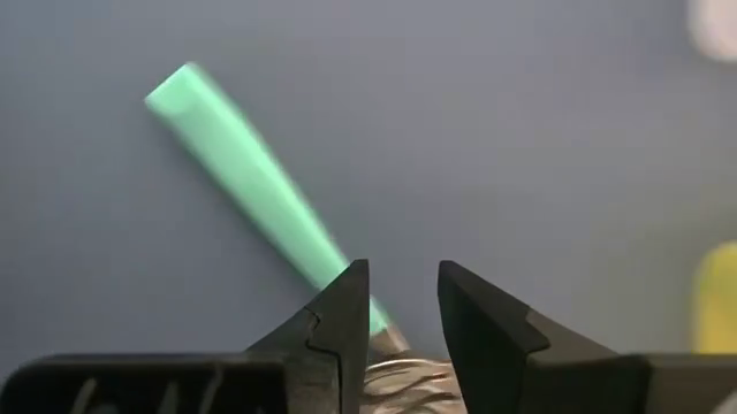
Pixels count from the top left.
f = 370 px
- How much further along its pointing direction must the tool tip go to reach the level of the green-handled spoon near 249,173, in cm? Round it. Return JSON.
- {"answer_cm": 3}
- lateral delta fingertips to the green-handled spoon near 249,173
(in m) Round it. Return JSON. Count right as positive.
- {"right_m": -0.05}
